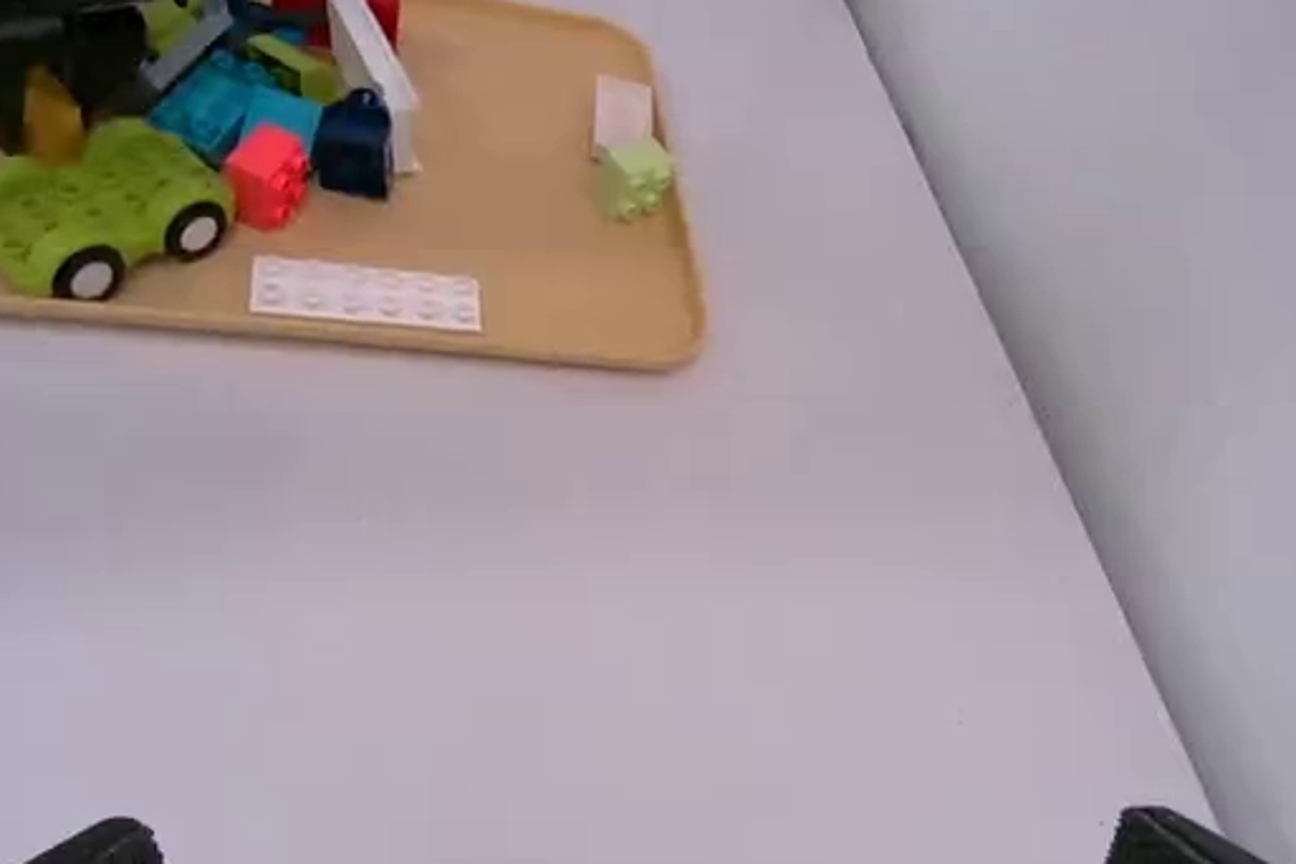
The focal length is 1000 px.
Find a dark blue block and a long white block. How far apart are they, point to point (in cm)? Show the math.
Dark blue block: pixel (354, 142), depth ≈ 44.5 cm
Long white block: pixel (365, 296), depth ≈ 42.5 cm
Offset across the image ≈ 7.4 cm
Depth offset = 44.5 - 42.5 = 2.0 cm
Straight-line distance = sqrt(offset across the image^2 + depth offset^2) = sqrt(7.4^2 + 2.0^2) = 7.7 cm
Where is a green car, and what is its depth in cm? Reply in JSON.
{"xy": [94, 203], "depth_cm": 39.4}
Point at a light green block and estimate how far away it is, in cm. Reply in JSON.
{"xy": [635, 178], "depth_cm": 49.3}
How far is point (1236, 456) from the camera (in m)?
0.441
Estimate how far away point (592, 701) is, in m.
0.367
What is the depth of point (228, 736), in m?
0.325
